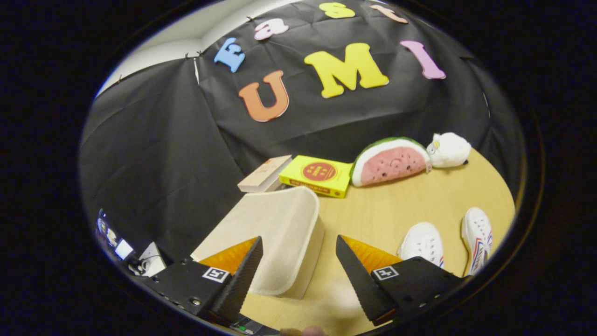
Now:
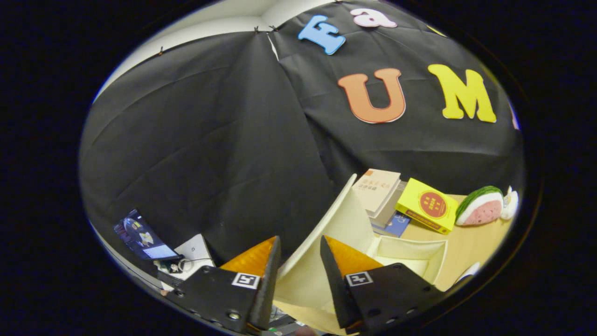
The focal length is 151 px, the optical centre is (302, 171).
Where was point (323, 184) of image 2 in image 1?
hidden
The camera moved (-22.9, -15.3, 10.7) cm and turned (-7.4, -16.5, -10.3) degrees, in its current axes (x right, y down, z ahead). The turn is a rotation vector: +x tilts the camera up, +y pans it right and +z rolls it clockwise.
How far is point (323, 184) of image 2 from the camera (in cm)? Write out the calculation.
Same point in image 1: hidden, so can't triangulate
Depth by eye ≈ 86.4 cm
